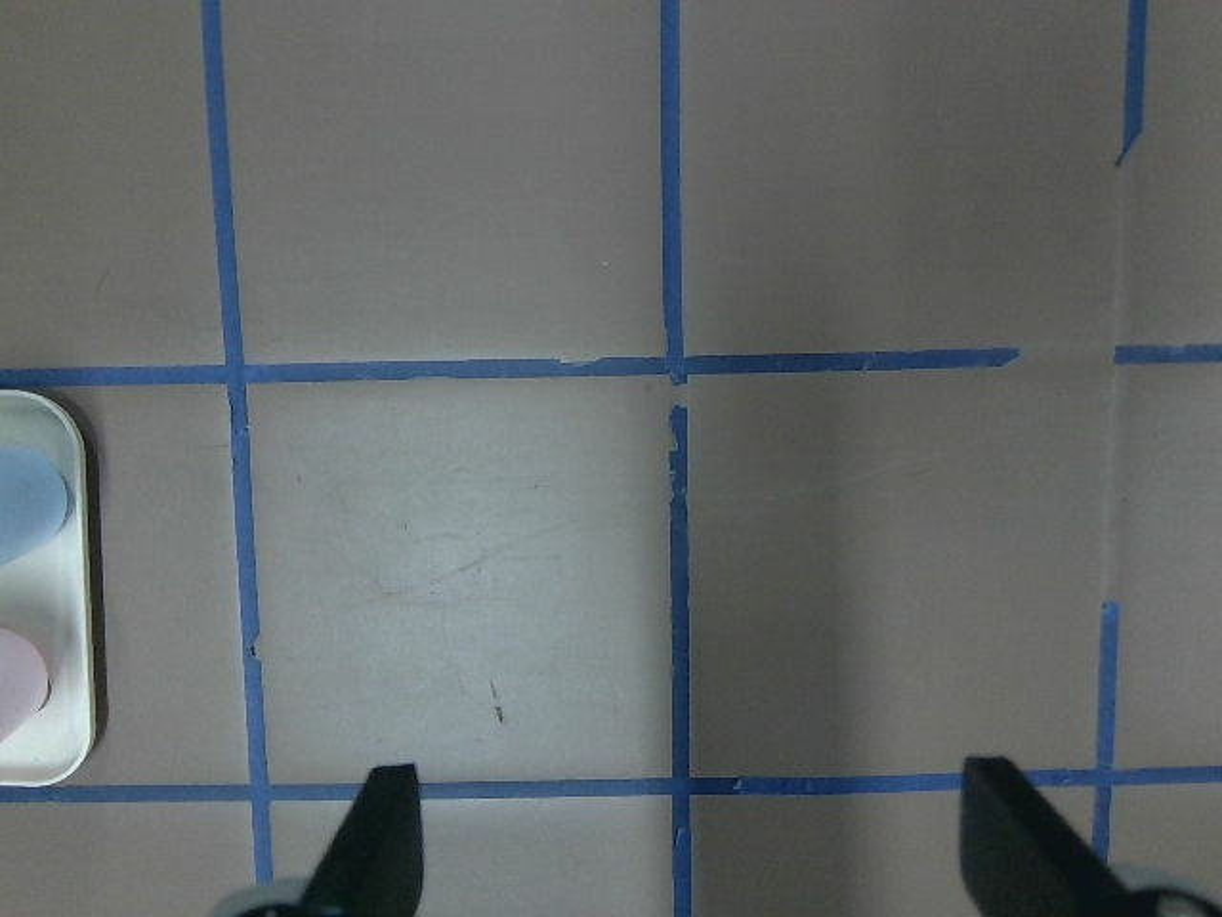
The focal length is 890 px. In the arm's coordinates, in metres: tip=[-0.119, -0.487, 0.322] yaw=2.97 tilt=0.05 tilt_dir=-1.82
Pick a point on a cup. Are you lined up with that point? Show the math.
Cup: pixel (31, 482)
Spot straight below the gripper: (641, 529)
Error right in the image ≈ -0.315 m
Error up in the image ≈ 0.037 m
Image right, in the arm's axes = (cos(yaw), sin(yaw)) = (cos(2.97), sin(2.97)) = (-0.985, 0.171)
Image up, in the arm's axes = (-sin(yaw), cos(yaw)) = (-0.171, -0.985)
Move = error right × image right + error up × image up = -0.315 × (-0.985, 0.171) + 0.037 × (-0.171, -0.985) = (0.304, -0.090) m
Target = tip + move = (-0.119, -0.487) + (0.304, -0.090) = (0.185, -0.577) m
Length of the move = √(0.304² + (-0.090)²) = 0.317 m
Lined up (within 0.02 m)? 0.317 ≥ 0.02, so no
